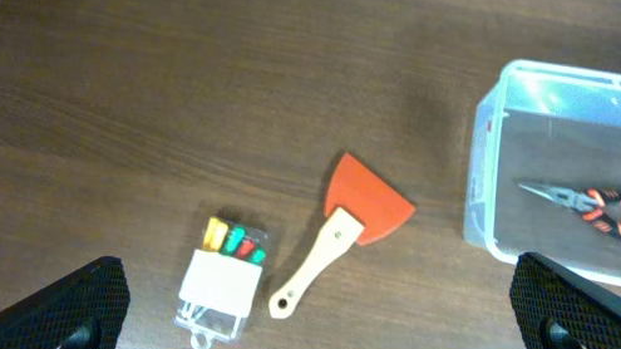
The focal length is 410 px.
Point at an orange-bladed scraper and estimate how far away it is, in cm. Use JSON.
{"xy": [366, 209], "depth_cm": 44.0}
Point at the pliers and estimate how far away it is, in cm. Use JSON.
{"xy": [587, 201], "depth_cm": 44.2}
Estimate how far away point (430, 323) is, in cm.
41.9
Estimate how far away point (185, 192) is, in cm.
45.5
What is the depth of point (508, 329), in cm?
41.6
